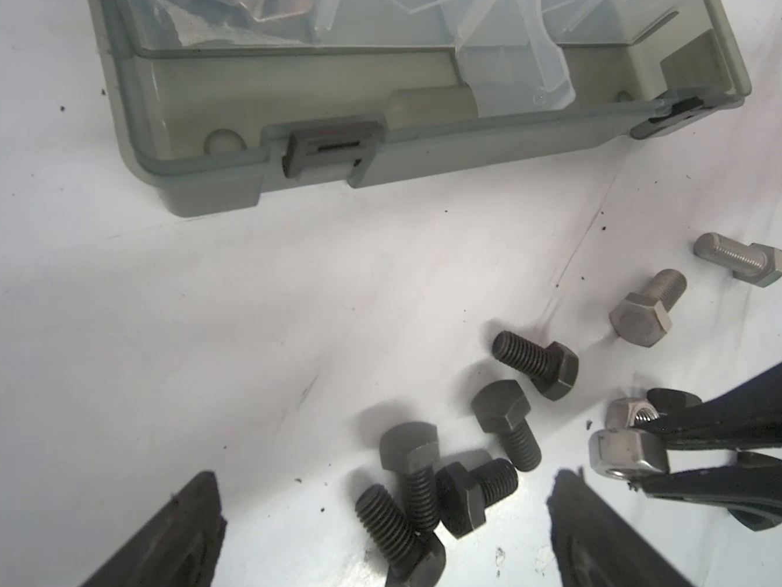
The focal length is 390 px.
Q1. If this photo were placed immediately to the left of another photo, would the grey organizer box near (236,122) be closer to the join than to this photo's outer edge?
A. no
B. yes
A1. A.

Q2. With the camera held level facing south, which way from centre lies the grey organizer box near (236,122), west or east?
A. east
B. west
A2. A.

